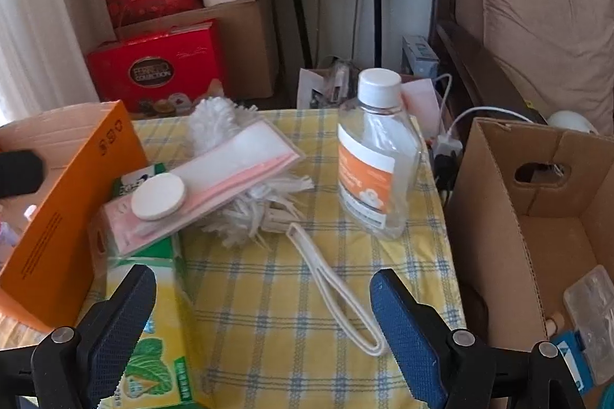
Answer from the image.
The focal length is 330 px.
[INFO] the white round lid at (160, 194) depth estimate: 10.1 in.
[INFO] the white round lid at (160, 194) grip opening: 1.9 in.
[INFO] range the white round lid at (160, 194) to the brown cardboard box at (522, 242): 10.8 in.
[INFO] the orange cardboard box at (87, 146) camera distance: 10.6 in.
